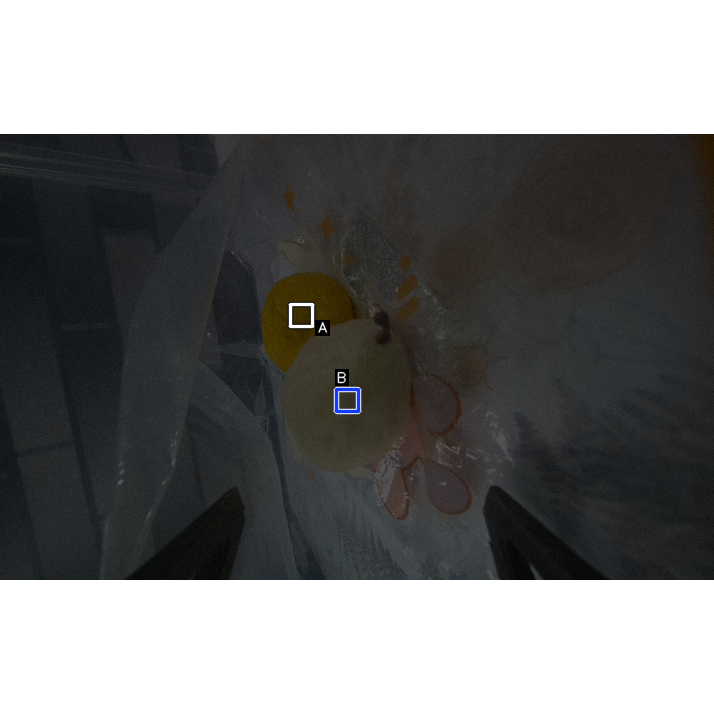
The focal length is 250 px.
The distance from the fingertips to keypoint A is 113mm.
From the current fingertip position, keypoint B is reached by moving 7mm to the left, 15mm up and 40mm forward.
